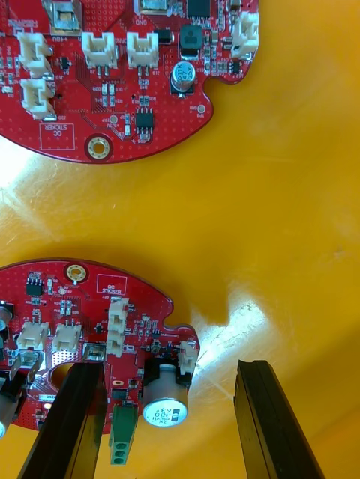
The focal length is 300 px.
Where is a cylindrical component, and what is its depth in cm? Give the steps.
Position in the image: (164, 401)
Edge pixels: (144, 395), (187, 395)
Apparent size = 187 - 144 = 43 px
Physical size: about 1.5 cm
Depth = focal length * physical size / apparent size = 300 * 1.5 / 43 = 10.5 cm
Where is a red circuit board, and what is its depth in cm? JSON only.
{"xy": [80, 110], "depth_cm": 8.1}
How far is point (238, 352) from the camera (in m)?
0.12
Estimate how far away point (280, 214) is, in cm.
10.9
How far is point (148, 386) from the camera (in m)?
0.10
